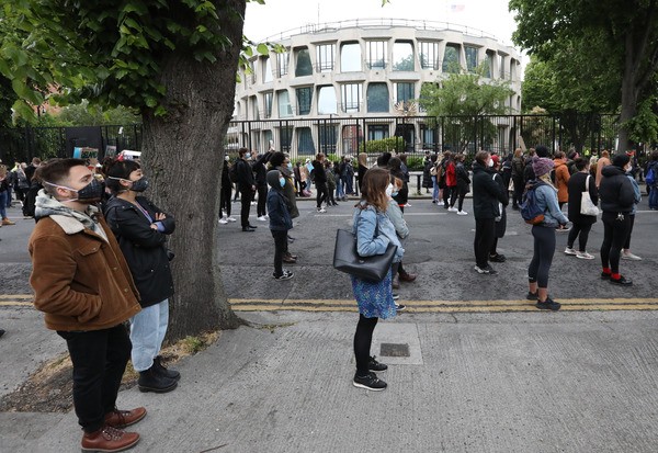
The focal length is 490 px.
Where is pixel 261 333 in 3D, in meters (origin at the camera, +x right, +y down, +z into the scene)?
(-0.67, 1.07, 4.92)

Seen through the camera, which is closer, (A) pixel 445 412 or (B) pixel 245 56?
(A) pixel 445 412

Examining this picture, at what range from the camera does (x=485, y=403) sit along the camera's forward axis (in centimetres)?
356

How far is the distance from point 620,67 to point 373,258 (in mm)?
19792

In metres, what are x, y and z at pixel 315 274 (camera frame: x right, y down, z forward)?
(-0.20, 0.72, 7.35)

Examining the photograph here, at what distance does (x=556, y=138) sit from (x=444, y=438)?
927 inches

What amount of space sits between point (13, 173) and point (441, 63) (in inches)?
1785

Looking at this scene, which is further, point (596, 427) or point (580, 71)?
point (580, 71)

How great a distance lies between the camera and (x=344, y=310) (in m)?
5.87

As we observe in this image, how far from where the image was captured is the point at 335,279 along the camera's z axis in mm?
7121

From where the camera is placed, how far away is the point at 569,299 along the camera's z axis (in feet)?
19.9

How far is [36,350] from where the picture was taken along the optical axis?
483 cm

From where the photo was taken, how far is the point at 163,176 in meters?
4.42

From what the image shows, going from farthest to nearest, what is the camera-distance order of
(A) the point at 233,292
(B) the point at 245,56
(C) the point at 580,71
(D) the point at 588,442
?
(C) the point at 580,71
(A) the point at 233,292
(B) the point at 245,56
(D) the point at 588,442

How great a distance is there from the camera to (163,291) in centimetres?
367

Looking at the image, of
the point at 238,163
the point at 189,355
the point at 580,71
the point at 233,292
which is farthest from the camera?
the point at 580,71

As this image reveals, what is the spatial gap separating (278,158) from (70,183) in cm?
510

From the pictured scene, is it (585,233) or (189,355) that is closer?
(189,355)

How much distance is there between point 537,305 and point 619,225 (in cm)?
184

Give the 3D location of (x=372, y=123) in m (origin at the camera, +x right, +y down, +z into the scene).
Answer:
(4.33, -10.30, 49.34)

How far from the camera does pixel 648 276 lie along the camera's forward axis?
6824 mm

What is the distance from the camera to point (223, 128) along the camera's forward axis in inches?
181

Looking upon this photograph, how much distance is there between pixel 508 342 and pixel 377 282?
1.80 meters
